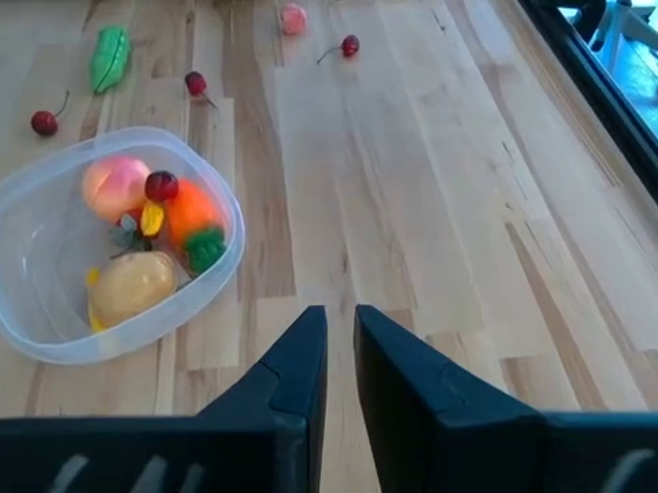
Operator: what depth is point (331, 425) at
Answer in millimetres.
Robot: 280
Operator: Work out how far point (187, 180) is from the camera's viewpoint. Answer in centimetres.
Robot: 34.4
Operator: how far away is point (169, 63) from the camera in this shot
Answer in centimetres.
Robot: 48.1
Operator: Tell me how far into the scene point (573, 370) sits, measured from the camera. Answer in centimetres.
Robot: 31.3
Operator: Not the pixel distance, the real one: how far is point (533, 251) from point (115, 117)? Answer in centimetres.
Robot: 40.4
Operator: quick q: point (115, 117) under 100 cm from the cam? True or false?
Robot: True.
